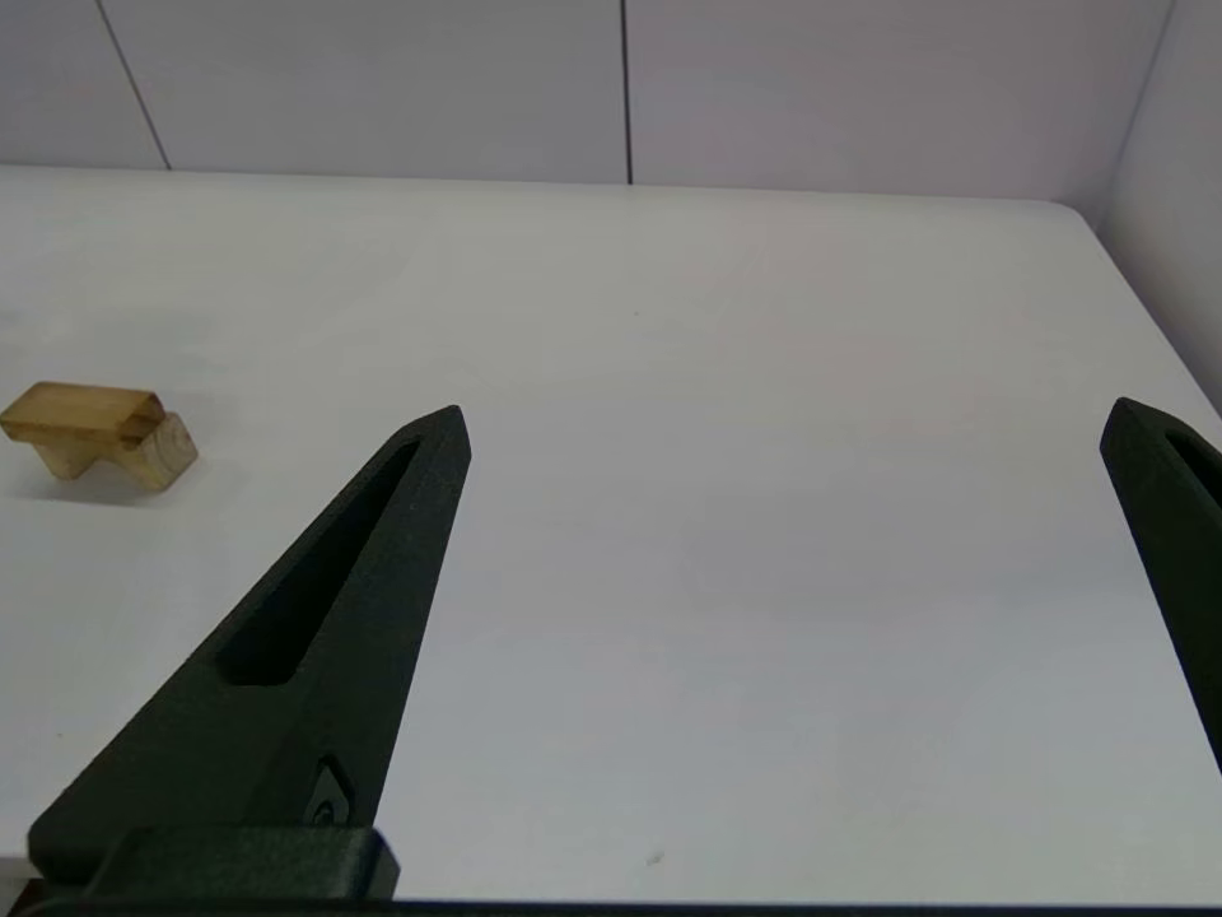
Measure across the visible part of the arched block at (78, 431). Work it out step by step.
Physical span ≈ 9.4 cm
Edges: (1, 422), (194, 446)
Span in pixels = √((194 − 1)² + (446 − 422)²) = 194 px
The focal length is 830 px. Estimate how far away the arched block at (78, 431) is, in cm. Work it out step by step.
Distance from the camera = focal length × physical span / span in pixels = 830 × 9.4 / 194 = 40.2 cm
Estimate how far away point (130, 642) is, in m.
0.346
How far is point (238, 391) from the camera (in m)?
0.482
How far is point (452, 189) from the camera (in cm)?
68.6
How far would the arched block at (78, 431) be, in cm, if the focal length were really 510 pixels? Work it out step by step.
Distance from the camera = focal length × physical span / span in pixels = 510 × 9.4 / 194 = 24.7 cm
